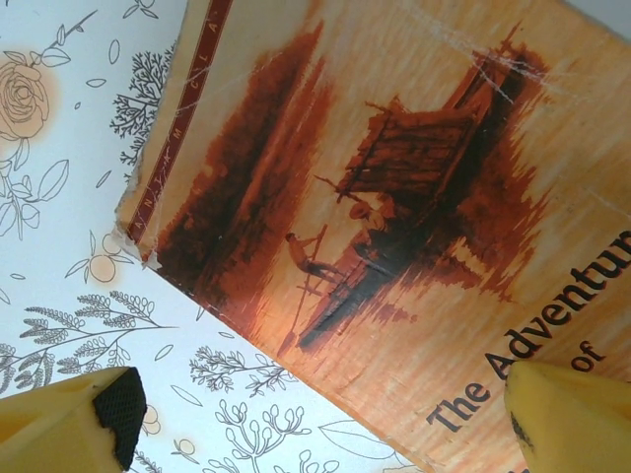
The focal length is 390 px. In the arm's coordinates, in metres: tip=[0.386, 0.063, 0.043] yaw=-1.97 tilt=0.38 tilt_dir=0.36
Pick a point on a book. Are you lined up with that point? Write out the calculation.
Book: at (382, 184)
Where the gripper would land: (332, 364)
Error right in the image ~ 0.012 m
Error up in the image ~ 0.048 m
Image right, in the arm's axes = (cos(yaw), sin(yaw)) = (cos(-1.97), sin(-1.97)) = (-0.389, -0.921)
Image up, in the arm's axes = (-sin(yaw), cos(yaw)) = (0.921, -0.389)
Move = error right * image right + error up * image up = 0.012 * (-0.389, -0.921) + 0.048 * (0.921, -0.389) = (0.040, -0.030) m
Goal = tip + move = (0.386, 0.063) + (0.040, -0.030) = (0.426, 0.033) m
Length of the move = sqrt(0.040**2 + (-0.030)**2) = 0.050 m
Lined up (within 0.02 m)? 0.050 >= 0.02, so no
